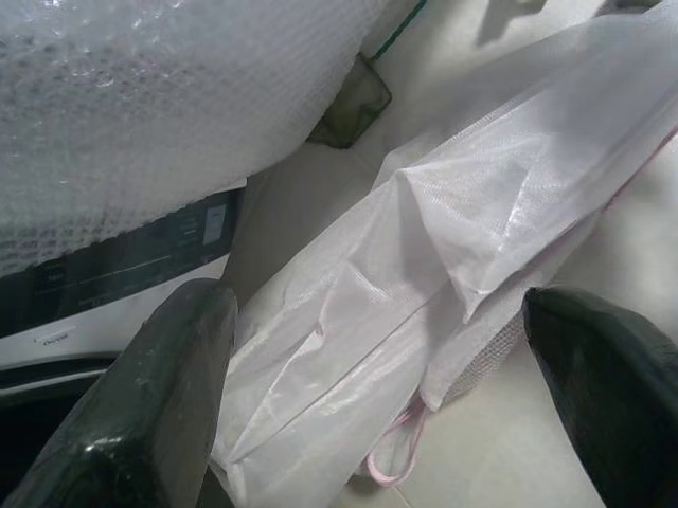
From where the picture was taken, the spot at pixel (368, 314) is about 37.6 centimetres away.
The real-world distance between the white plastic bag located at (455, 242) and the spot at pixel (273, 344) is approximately 22.6 centimetres.
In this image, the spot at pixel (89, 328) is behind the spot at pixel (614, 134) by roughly 7.0 centimetres.
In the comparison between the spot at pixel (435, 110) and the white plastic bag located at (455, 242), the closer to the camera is the white plastic bag located at (455, 242).
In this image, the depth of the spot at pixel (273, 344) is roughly 43.4 centimetres.
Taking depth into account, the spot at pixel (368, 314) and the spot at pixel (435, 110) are 20.3 centimetres apart.
